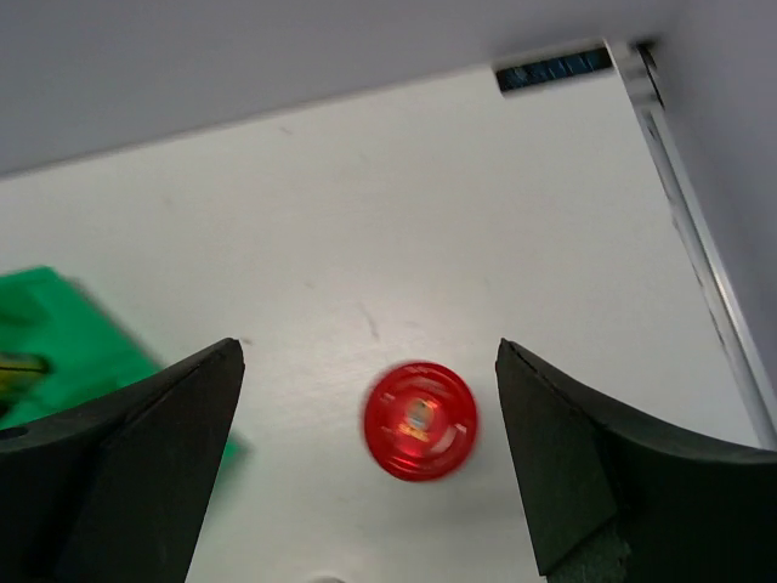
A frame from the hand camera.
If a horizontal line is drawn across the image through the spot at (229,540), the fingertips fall above it.
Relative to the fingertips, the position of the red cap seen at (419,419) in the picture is lower.
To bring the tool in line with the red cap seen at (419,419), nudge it right.
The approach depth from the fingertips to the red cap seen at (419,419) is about 3 centimeters.
